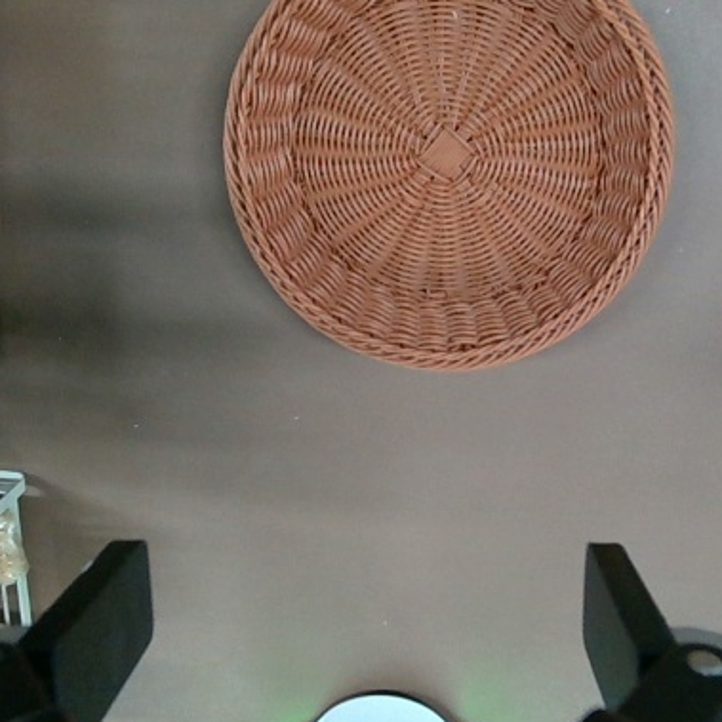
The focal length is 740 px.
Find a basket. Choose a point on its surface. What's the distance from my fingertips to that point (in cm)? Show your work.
Where the fingertips would meet: pixel (373, 553), depth ~ 16.3 cm
Basket: pixel (450, 120), depth ~ 51.2 cm
Ahead = object depth - fingertip depth = 51.2 - 16.3 = 34.9 cm
Right of the fingertips ~ 2.8 cm
Down from the fingertips ~ -18.8 cm
Straight-line distance = sqrt(ahead**2 + right**2 + down**2) = sqrt(34.9**2 + 2.8**2 + (-18.8)**2) = 39.7 cm
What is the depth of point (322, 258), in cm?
54.0
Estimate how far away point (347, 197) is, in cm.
53.4
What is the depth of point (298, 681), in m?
0.685
